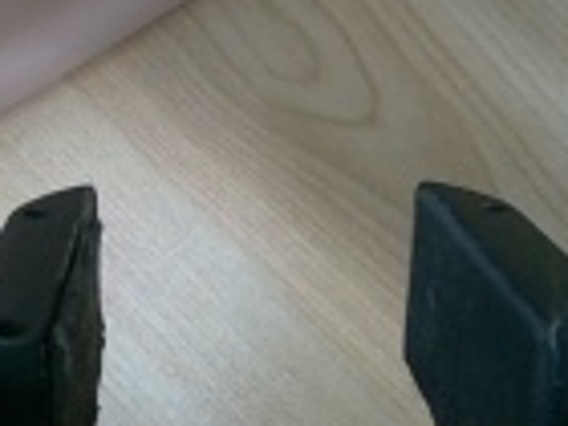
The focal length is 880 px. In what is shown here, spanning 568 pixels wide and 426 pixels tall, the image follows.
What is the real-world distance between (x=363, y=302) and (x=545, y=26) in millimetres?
60

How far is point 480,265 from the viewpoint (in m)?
0.087

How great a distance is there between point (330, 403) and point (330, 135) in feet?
0.167

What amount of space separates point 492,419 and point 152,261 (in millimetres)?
99

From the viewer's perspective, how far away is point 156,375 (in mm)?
173

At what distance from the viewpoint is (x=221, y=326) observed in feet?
0.562

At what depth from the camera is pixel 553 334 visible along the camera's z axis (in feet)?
0.244

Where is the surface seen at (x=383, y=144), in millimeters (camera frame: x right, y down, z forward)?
(18, -13, 167)

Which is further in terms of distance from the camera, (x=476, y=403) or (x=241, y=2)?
(x=241, y=2)

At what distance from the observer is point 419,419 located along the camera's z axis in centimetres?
17.0

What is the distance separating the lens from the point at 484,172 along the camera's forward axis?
0.544ft

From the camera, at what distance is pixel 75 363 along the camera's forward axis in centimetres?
8.1

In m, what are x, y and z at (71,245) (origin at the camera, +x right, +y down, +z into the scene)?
(-0.022, 0.003, 0.088)

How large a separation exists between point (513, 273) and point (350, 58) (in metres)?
0.090

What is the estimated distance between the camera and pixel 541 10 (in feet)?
0.535

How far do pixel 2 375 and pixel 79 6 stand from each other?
0.266 feet

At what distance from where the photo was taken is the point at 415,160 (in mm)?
166

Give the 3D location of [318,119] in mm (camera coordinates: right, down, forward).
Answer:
(6, -18, 167)
